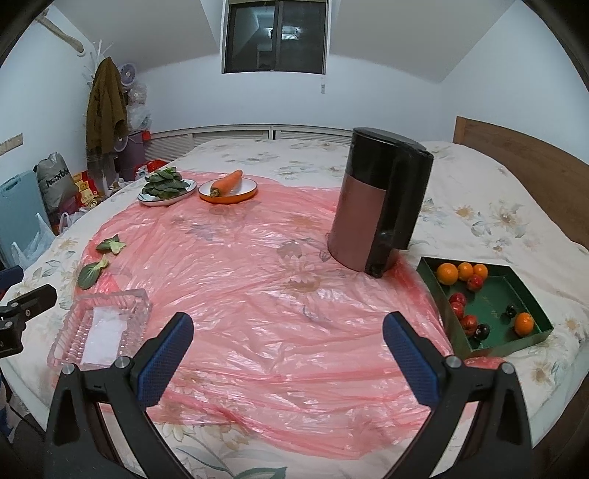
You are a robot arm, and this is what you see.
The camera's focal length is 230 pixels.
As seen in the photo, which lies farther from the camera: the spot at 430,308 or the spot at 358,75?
spot at 358,75
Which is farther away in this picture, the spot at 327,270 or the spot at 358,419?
spot at 327,270
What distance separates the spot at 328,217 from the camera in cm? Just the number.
52.7
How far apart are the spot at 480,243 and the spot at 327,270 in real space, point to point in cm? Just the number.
49.6
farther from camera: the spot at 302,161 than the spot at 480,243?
Yes.
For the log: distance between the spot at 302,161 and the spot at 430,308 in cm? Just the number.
85.4
